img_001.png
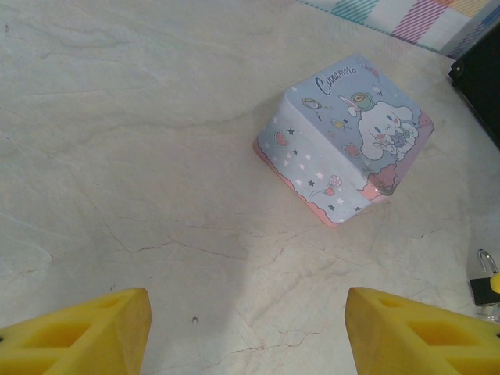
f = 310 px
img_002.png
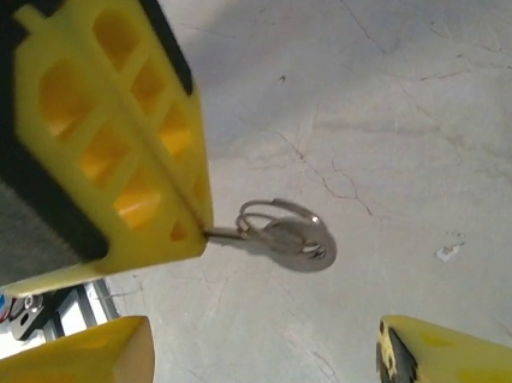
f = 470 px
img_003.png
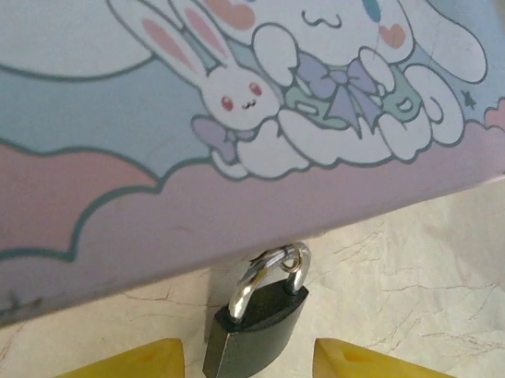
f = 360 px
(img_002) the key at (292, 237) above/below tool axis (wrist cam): 0.013 m up
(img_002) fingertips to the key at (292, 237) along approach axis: 0.017 m
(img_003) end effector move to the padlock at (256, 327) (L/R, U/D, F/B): 0.002 m right / 0.003 m up / 0.009 m forward
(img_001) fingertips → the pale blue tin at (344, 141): 0.208 m
